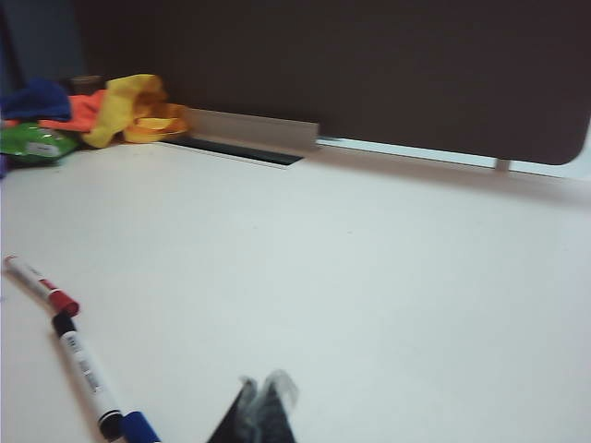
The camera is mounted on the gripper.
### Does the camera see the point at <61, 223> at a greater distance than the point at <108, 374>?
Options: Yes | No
Yes

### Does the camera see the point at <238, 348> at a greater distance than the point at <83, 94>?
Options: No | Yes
No

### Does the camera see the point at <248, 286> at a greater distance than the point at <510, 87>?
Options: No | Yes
No

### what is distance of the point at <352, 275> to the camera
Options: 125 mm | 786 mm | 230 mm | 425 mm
425 mm

